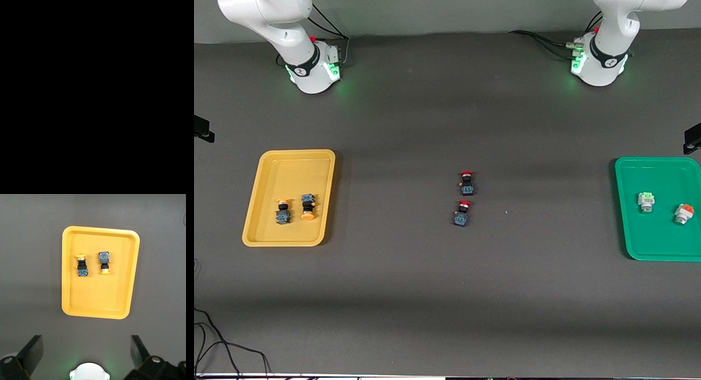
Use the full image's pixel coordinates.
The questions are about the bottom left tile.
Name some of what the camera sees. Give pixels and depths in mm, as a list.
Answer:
- yellow tray (96, 303): 608 mm

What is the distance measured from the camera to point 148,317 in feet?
2.029

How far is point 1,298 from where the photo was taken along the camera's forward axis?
0.622m

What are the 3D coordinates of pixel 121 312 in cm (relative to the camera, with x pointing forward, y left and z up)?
(60.2, -11.6, -10.1)

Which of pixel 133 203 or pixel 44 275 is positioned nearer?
pixel 133 203

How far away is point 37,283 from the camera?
1.958ft

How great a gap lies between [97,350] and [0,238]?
0.602 metres

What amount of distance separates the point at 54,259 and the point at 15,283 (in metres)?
0.191

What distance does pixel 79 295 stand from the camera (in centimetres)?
60.1

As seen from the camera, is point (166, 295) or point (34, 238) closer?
point (34, 238)

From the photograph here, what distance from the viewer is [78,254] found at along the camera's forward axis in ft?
1.819

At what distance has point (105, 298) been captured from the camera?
60.1cm

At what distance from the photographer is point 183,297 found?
23.10 inches

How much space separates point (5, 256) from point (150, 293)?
58.1 centimetres

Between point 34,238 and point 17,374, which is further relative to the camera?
point 34,238

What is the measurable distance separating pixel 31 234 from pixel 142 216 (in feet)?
1.317

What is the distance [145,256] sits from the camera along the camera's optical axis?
55.0 centimetres

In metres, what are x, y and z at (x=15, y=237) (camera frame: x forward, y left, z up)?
(0.550, 0.286, 0.183)
